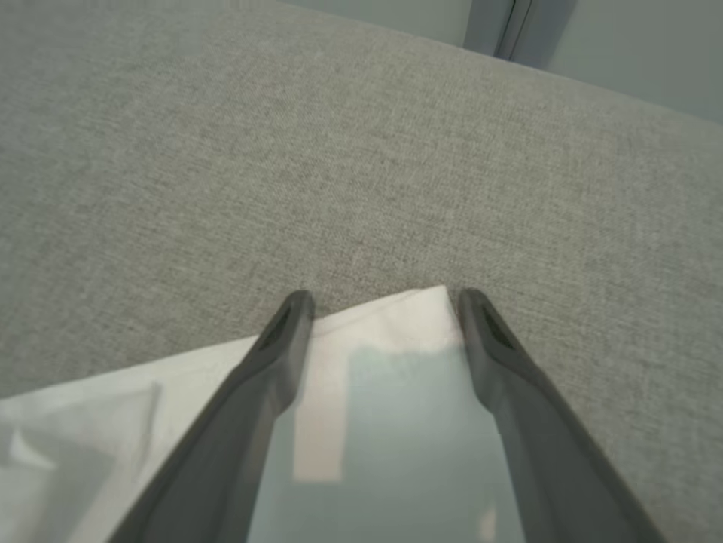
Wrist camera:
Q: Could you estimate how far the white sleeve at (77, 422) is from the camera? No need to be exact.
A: 4 inches
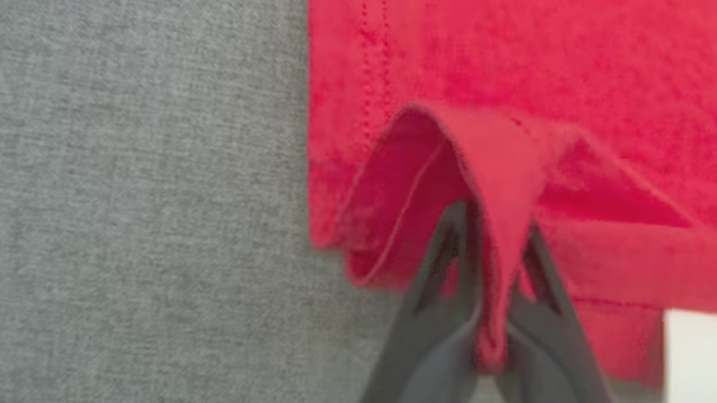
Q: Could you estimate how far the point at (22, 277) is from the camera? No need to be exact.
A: 6 inches
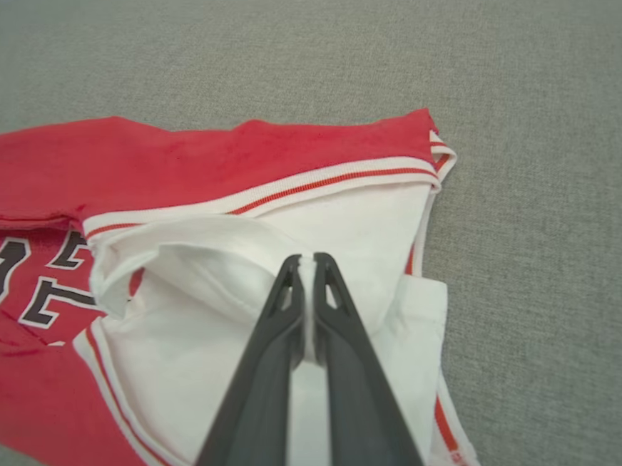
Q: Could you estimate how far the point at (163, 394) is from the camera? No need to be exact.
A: 5 inches
